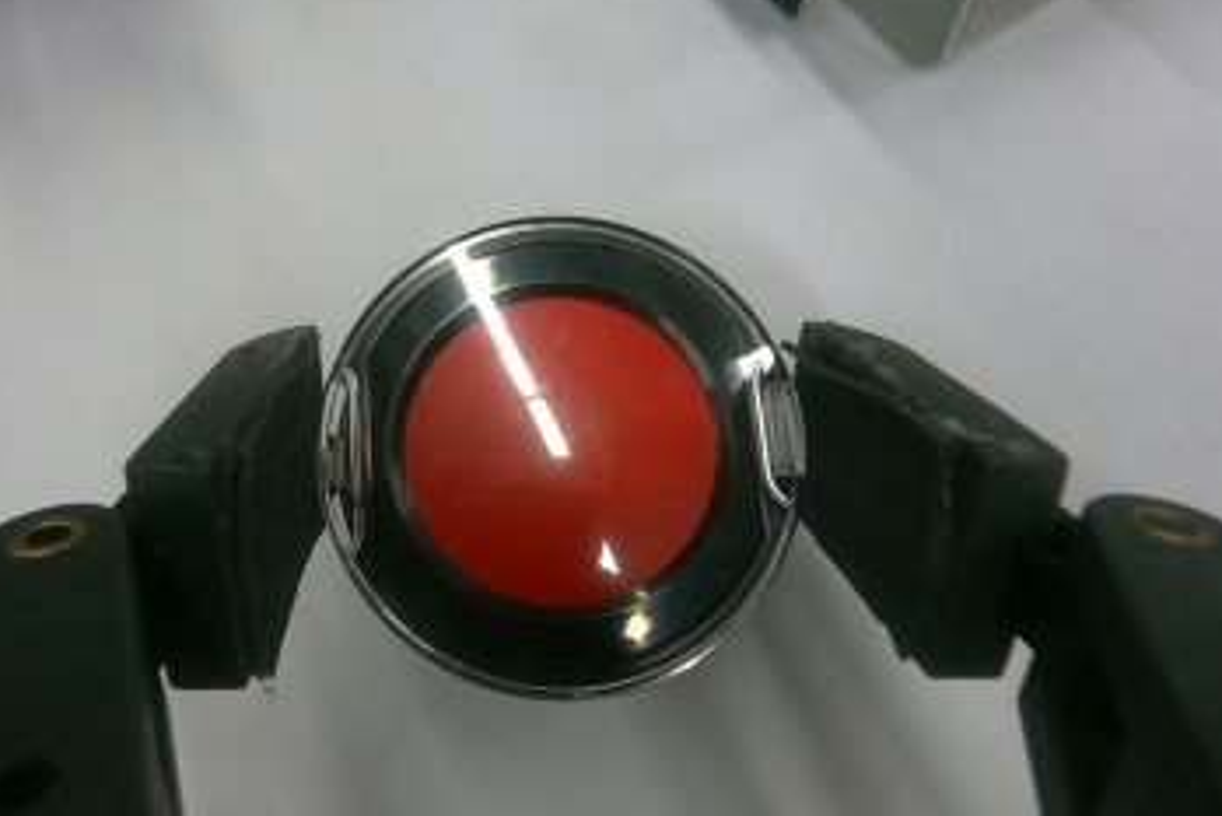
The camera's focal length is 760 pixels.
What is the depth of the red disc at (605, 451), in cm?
8.5
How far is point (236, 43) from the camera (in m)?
0.191
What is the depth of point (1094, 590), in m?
0.060
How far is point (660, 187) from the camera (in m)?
0.147
